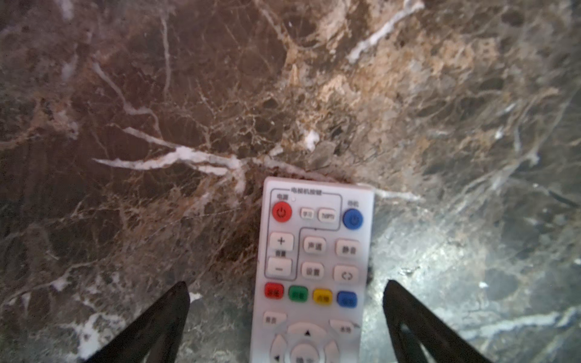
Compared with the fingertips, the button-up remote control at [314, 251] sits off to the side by 1.4 centimetres right.
